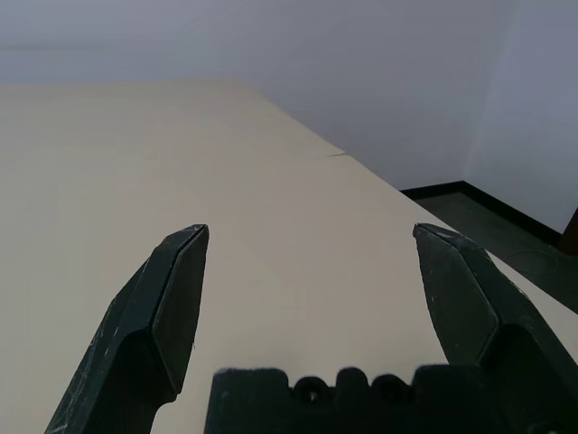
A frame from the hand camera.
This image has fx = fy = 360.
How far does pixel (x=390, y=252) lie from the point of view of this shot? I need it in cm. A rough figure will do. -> 29 centimeters
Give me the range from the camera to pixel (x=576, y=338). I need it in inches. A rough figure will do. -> 9 inches
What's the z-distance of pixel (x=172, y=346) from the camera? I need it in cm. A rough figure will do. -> 8 centimeters
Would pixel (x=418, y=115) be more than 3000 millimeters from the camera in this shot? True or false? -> false
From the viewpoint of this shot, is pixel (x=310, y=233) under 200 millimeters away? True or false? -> false
